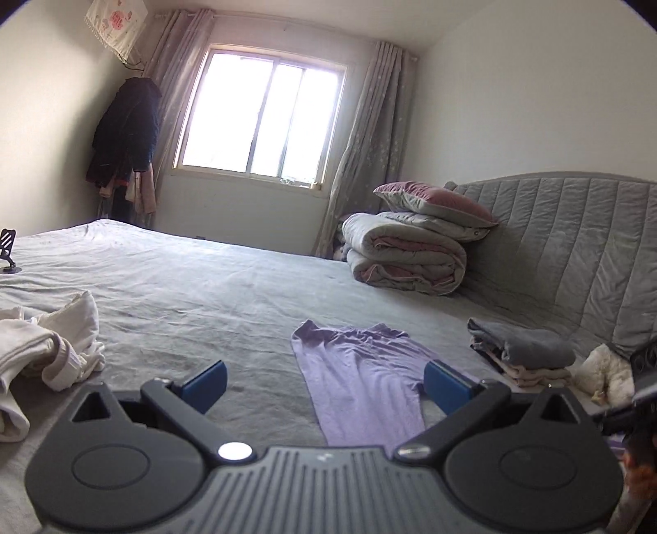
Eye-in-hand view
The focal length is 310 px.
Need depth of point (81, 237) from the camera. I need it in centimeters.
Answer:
97.1
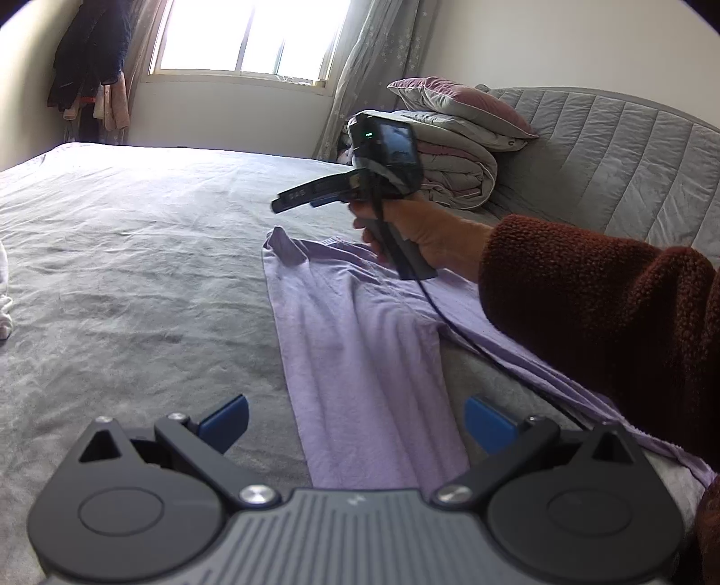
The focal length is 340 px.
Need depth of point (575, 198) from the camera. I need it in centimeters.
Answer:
86.3
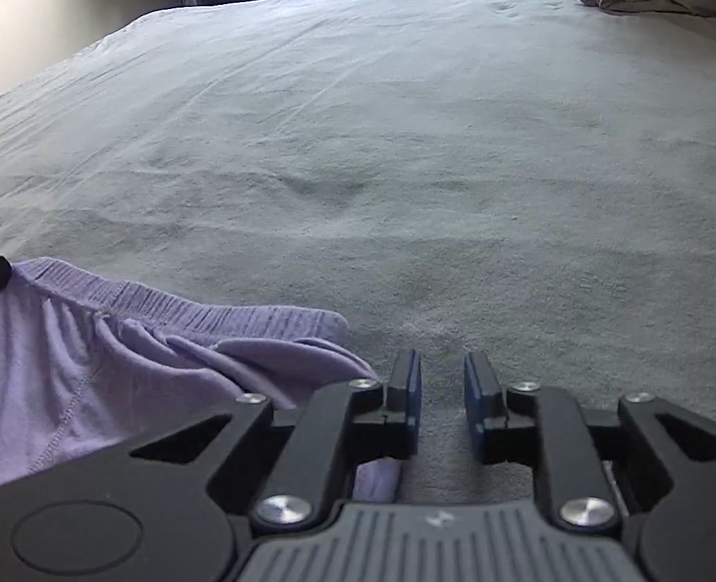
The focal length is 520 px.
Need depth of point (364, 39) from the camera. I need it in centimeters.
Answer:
61.1
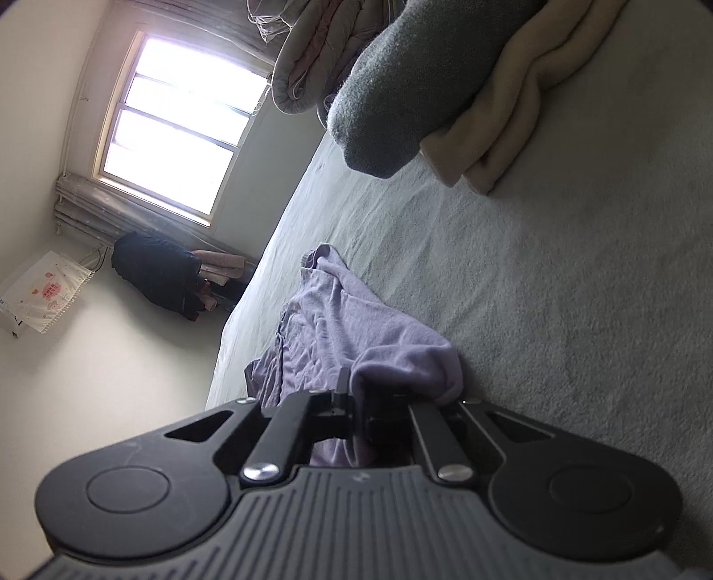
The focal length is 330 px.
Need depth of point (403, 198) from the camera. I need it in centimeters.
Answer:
25.3
